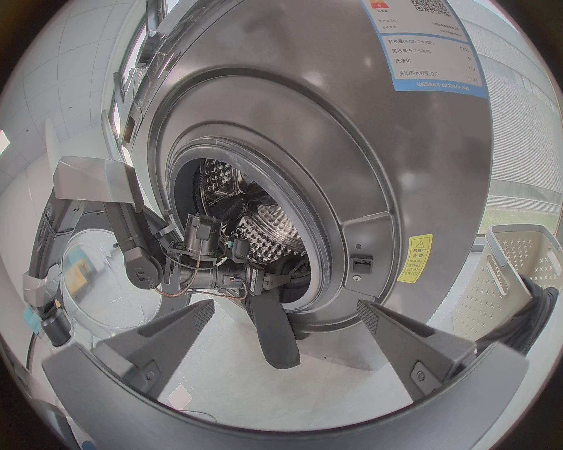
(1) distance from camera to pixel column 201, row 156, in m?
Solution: Roughly 0.157 meters.
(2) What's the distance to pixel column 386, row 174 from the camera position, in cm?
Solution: Roughly 8.5 centimeters.
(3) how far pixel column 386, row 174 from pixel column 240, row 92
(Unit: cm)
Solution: Roughly 12.9 centimeters.
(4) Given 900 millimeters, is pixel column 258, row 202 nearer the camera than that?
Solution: Yep.
